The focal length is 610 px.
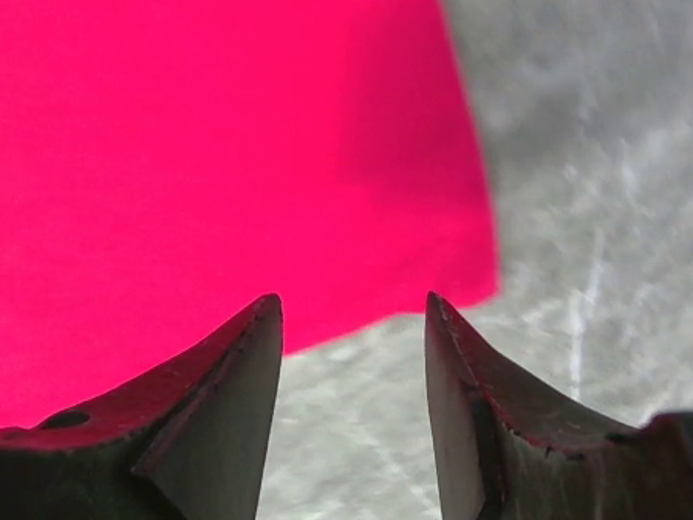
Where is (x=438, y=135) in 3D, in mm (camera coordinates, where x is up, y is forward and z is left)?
(36, 174, -27)

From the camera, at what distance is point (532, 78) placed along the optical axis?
16.6 centimetres

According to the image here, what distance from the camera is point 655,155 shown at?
0.577ft

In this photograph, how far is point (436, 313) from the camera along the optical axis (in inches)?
5.16

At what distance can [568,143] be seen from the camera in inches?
6.87

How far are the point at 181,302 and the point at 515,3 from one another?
0.135 meters

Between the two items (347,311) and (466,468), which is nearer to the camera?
(466,468)

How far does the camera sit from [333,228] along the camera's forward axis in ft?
0.617

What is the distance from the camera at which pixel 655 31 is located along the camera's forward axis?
0.524ft

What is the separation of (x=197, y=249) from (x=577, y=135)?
120mm

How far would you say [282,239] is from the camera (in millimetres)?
190

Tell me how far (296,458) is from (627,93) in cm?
17.1

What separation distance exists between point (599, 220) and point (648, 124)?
0.032 metres

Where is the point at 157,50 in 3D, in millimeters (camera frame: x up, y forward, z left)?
(56, 163, 51)

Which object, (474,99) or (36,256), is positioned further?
(36,256)

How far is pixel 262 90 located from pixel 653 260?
134 millimetres

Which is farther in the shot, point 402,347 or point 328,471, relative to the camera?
point 328,471

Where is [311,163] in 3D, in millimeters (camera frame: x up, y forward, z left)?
(28, 178, 10)

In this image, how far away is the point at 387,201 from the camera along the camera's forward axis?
18.4cm

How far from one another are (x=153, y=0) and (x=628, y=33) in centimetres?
12.7

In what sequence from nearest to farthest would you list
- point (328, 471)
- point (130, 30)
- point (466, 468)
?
point (466, 468) < point (130, 30) < point (328, 471)

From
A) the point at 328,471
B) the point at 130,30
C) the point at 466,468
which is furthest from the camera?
the point at 328,471

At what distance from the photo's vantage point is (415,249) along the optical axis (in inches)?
7.54
